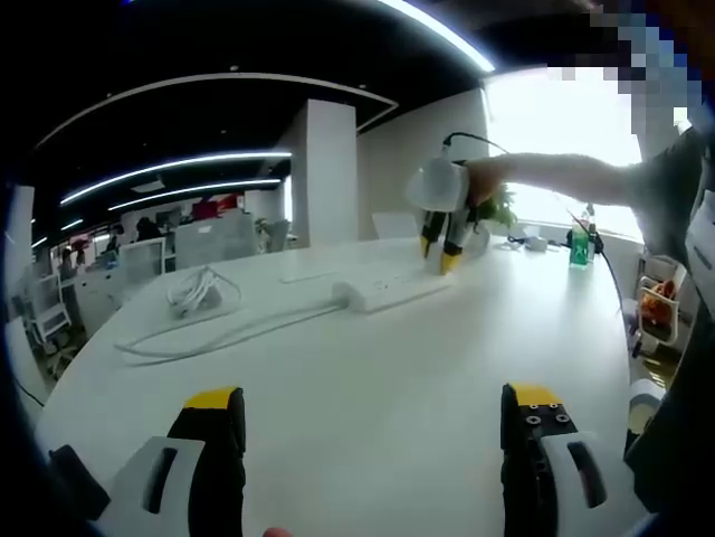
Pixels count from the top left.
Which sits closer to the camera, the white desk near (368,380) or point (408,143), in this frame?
the white desk near (368,380)

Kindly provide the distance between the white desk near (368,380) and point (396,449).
~64 mm

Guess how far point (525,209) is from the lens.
~1779 mm

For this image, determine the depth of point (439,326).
~244 mm

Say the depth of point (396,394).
~150 mm

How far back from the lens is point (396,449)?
~104 mm

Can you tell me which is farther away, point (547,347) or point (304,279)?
point (304,279)

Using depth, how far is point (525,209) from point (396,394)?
~2314 mm

